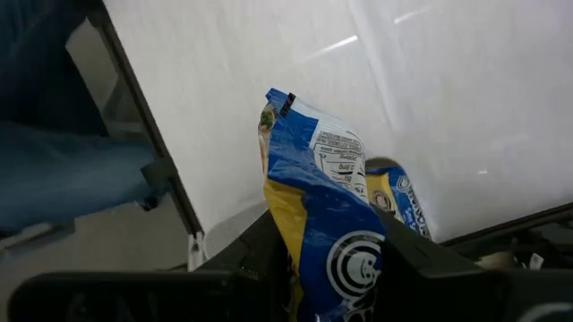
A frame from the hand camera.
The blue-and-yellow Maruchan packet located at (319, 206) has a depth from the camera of 75 mm.
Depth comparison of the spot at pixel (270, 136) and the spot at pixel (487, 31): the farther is the spot at pixel (487, 31).
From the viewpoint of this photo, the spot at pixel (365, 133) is 322 mm away.
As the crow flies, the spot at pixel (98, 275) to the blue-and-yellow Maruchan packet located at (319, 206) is 51 mm.
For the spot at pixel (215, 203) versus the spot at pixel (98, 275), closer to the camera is the spot at pixel (98, 275).
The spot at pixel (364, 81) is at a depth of 313 mm.
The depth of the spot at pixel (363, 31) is 305 mm.
